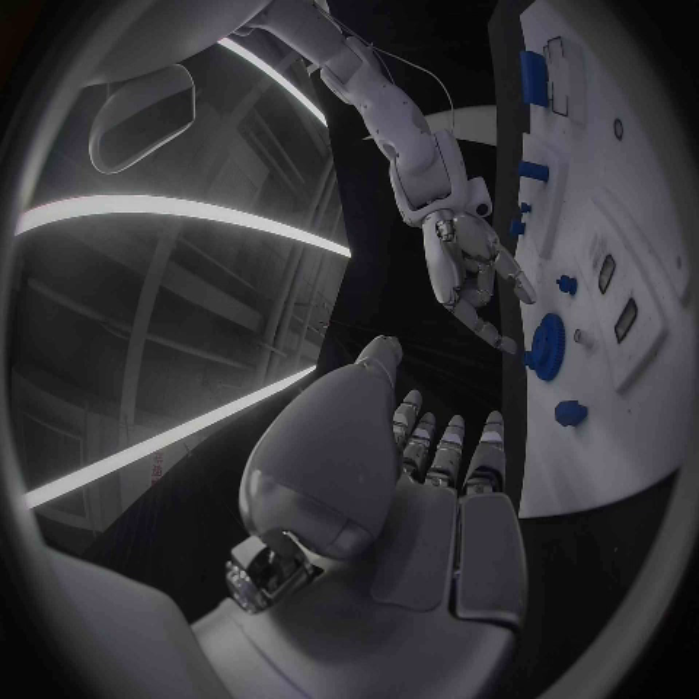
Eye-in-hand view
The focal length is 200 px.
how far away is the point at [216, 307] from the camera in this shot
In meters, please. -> 1.667 m
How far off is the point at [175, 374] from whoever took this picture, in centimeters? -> 160.2 cm
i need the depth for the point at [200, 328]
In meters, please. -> 1.691 m
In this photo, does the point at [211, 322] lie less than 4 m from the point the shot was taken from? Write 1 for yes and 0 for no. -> 1
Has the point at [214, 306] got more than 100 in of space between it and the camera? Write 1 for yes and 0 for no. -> 0
